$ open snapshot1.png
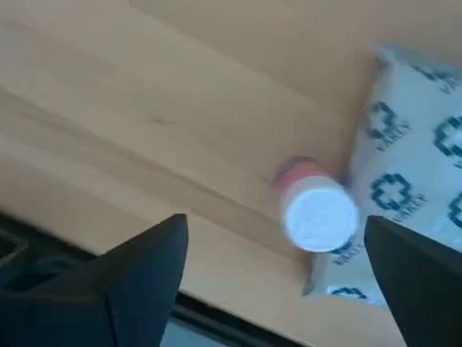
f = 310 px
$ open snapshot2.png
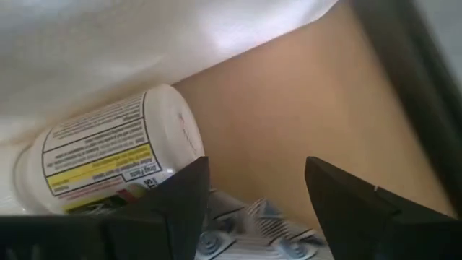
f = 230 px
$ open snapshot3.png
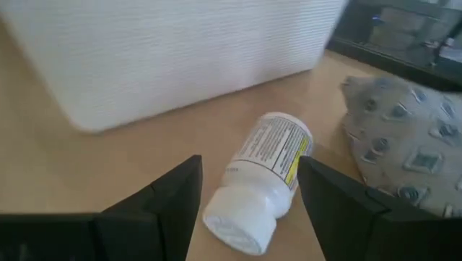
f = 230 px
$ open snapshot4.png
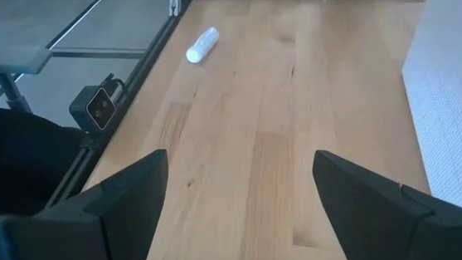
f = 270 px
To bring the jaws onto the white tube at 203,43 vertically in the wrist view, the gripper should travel 2.1 centimeters up.
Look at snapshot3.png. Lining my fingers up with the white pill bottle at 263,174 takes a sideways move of 0.9 centimeters right.
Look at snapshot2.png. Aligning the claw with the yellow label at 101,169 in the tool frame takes 6.2 centimeters left and 0.8 centimeters up.
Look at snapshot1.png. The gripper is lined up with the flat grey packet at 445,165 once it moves 9.5 centimeters right and 0.1 centimeters up.
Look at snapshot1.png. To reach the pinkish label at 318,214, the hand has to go right.
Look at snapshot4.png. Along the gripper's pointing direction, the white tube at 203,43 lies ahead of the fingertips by 37.3 centimeters.
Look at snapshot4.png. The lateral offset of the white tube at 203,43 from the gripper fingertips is 3.7 centimeters left.
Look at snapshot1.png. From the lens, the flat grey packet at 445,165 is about 16.8 centimeters away.
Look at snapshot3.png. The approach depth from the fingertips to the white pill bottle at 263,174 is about 2.5 centimeters.
